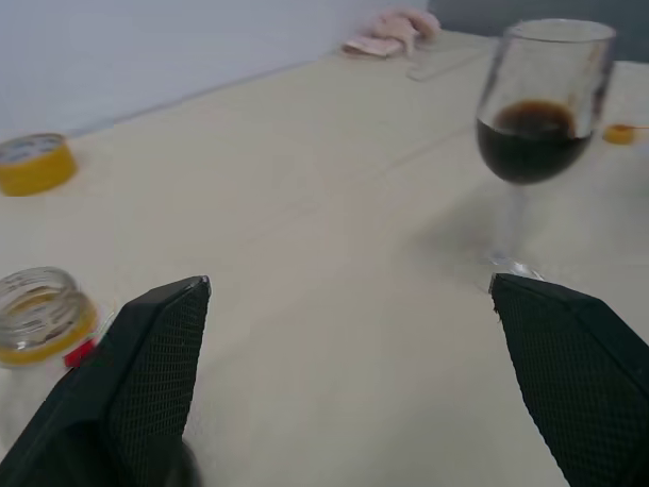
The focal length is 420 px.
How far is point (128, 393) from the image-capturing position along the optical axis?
60 mm

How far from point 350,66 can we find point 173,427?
2.490 feet

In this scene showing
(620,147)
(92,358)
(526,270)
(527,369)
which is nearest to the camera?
(92,358)

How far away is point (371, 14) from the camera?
0.857 meters

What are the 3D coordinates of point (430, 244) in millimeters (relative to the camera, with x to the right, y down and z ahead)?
(90, 0, 359)

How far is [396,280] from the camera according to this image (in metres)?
0.328

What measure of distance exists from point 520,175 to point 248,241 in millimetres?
225

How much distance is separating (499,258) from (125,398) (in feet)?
1.071

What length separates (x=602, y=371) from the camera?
6.6cm

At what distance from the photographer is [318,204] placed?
1.363ft

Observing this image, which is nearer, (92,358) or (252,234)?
(92,358)

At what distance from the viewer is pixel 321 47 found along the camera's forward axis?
828mm

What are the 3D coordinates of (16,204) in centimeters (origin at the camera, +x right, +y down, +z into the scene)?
(-34.2, -4.3, 45.8)

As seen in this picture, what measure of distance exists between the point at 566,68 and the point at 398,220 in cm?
19.4

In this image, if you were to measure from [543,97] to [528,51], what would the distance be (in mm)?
26

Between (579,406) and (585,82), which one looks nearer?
(579,406)

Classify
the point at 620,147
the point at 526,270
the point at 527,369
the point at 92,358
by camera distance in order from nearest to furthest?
the point at 92,358, the point at 527,369, the point at 526,270, the point at 620,147

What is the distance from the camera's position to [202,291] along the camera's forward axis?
3.91 inches

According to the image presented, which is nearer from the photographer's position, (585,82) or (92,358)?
(92,358)

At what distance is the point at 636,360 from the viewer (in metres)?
0.063

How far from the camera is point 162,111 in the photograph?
639 millimetres

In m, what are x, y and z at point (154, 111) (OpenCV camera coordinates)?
(-0.260, -0.204, 0.641)

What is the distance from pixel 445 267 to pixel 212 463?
0.217 metres
